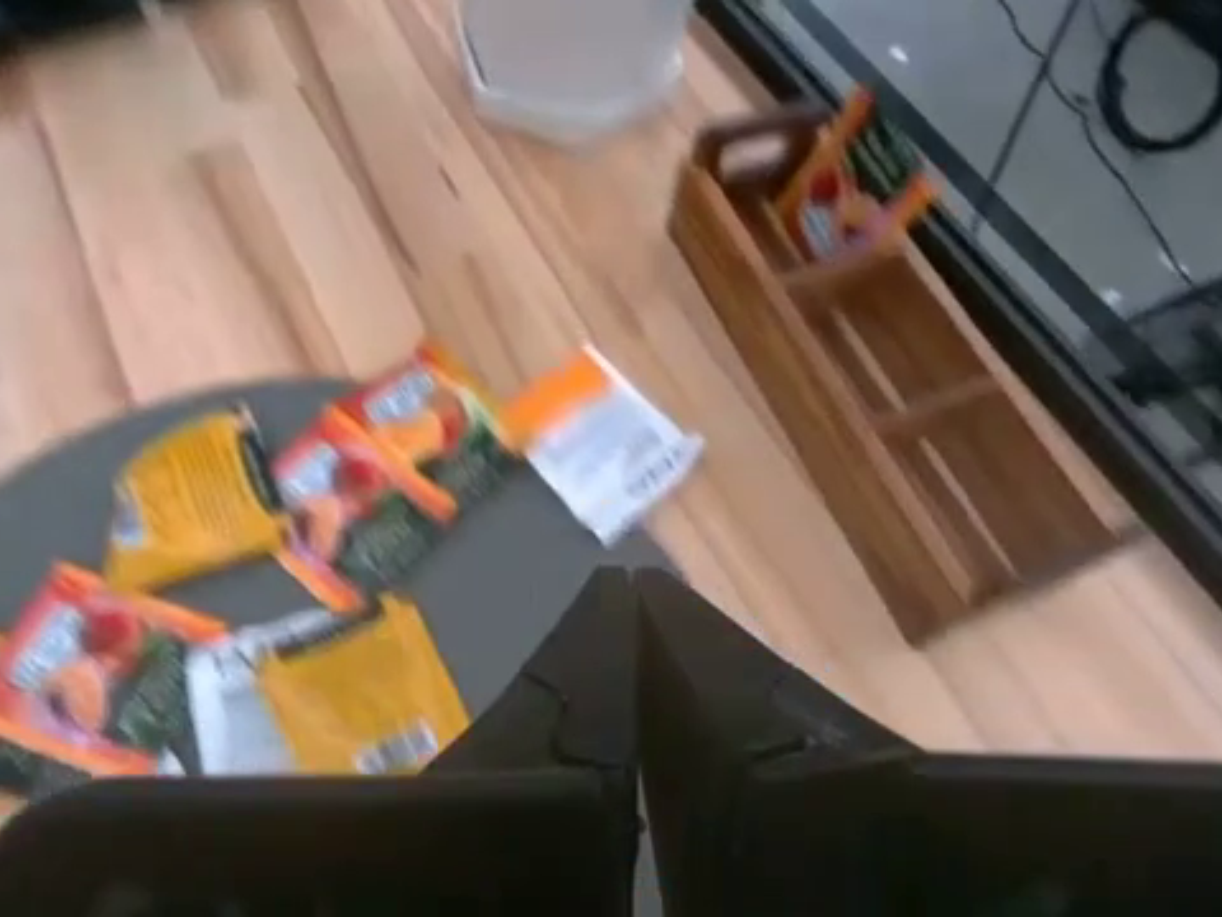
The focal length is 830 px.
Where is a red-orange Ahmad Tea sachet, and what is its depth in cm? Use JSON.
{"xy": [77, 696], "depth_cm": 30.5}
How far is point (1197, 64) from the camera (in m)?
1.764
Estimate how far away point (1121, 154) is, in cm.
166.8
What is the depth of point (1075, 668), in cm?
33.7
